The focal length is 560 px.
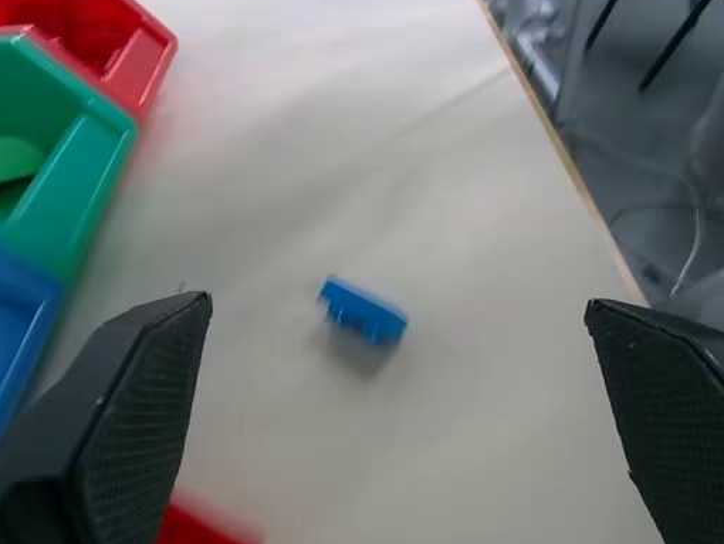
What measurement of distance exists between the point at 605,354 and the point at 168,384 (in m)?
0.07

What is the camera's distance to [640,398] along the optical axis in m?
0.08

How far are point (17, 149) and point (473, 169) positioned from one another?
0.22 metres

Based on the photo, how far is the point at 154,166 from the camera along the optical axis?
30.7 cm

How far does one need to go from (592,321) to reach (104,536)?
8.5 centimetres

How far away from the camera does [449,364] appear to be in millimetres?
196

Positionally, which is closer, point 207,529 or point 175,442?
point 175,442

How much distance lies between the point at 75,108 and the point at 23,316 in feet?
0.43

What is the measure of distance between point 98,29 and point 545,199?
0.31 metres

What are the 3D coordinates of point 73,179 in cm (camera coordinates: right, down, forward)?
(-12.3, -3.9, 23.5)

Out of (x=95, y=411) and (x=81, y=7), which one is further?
(x=81, y=7)

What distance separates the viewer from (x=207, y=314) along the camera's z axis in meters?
0.10

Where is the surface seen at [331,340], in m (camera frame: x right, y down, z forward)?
(-0.011, 0.026, 0.208)

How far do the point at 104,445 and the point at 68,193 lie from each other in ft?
0.66

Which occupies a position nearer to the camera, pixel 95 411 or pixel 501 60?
pixel 95 411

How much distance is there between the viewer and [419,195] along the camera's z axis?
27.3 centimetres

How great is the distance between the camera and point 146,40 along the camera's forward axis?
0.35m

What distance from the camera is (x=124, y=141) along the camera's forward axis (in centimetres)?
27.4

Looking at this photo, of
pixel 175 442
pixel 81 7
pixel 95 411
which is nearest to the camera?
pixel 95 411

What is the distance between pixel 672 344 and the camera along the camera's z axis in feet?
0.25

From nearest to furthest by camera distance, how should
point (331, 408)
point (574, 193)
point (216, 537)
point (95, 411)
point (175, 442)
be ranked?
point (95, 411)
point (175, 442)
point (216, 537)
point (331, 408)
point (574, 193)

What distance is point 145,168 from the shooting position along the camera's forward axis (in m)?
0.31

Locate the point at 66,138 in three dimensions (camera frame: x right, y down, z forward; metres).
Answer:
(-0.133, -0.060, 0.248)
